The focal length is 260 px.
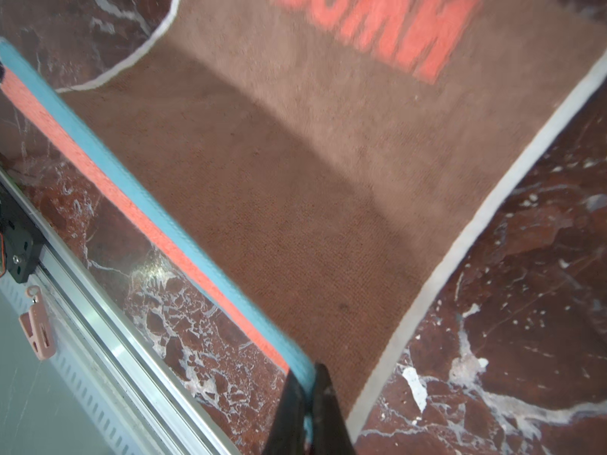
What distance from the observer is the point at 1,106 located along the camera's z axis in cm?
31.4

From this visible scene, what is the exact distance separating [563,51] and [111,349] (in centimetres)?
41.2

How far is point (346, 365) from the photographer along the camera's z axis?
0.379 ft

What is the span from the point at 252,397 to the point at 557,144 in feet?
0.83

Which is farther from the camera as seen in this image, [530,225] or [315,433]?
[530,225]

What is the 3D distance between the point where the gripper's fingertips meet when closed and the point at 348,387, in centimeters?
3.0

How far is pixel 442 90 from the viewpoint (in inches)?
5.47

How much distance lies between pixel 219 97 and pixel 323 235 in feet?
0.39

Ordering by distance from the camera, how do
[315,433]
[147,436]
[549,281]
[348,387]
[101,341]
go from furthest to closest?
1. [101,341]
2. [147,436]
3. [549,281]
4. [348,387]
5. [315,433]

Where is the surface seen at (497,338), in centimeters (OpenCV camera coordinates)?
(11.1, 5.9, 14.6)

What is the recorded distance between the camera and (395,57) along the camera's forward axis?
14.6 centimetres

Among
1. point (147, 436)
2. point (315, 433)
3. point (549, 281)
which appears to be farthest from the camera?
point (147, 436)

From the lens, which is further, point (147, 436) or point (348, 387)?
point (147, 436)

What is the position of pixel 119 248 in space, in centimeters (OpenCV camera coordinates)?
(-18.2, 2.0, 25.6)

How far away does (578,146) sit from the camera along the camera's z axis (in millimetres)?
127

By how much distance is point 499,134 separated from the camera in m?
0.13

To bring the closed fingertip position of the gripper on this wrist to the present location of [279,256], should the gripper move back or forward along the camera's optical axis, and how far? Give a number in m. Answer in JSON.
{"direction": "forward", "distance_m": 0.050}

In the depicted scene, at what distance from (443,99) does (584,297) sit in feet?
0.40

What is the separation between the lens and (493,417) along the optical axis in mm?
150

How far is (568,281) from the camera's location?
0.13 meters

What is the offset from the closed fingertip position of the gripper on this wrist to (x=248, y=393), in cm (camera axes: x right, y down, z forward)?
(-4.4, 7.7, 11.8)

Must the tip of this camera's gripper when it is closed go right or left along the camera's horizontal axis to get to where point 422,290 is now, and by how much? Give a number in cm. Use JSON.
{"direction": "right", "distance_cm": 6.4}

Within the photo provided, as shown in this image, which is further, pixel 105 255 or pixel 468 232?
pixel 105 255

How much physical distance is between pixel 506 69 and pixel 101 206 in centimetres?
33.8

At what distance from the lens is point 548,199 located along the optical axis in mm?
133

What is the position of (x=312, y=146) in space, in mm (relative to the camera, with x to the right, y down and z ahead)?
(6, -48, 162)
